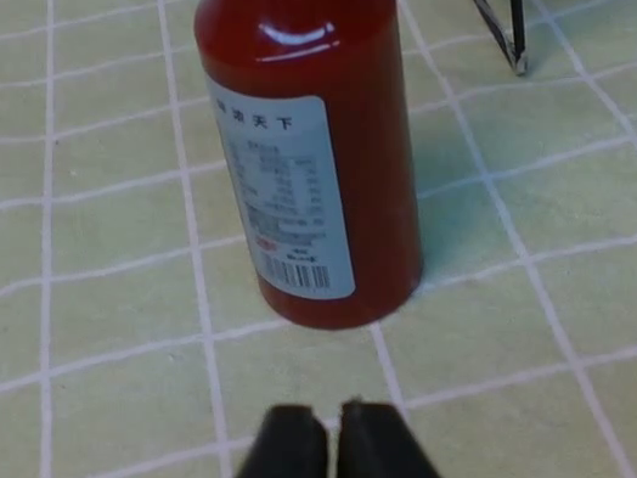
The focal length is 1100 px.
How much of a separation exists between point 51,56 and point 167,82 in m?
0.059

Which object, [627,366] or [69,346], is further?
[69,346]

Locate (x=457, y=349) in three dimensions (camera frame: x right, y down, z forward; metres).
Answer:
(0.038, 0.030, 0.302)

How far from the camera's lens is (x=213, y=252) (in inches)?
13.55

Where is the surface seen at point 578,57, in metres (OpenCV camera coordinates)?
(0.093, -0.065, 0.391)

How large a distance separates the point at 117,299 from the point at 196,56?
0.130 m

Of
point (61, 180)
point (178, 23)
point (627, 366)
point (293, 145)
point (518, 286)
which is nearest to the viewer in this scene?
point (293, 145)

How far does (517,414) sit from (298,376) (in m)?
0.060

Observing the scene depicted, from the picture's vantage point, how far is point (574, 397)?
0.285m

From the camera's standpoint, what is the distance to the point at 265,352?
31.1 cm

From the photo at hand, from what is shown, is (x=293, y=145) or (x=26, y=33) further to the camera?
(x=26, y=33)

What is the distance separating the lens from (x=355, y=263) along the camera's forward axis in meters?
0.297

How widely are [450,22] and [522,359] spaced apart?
16.9 centimetres

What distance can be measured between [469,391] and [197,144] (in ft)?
0.480

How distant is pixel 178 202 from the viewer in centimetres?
36.4

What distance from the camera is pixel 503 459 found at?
0.274 metres

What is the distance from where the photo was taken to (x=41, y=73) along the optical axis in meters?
0.435

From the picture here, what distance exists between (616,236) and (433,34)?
12.6cm

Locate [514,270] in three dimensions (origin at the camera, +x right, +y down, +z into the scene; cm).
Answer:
(5.7, 0.9, 32.0)

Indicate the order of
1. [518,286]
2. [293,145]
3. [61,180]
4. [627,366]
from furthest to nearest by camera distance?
[61,180] → [518,286] → [627,366] → [293,145]

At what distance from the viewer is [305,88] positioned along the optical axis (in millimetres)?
253

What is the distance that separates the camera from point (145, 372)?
1.022ft

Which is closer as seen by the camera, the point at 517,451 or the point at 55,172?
the point at 517,451
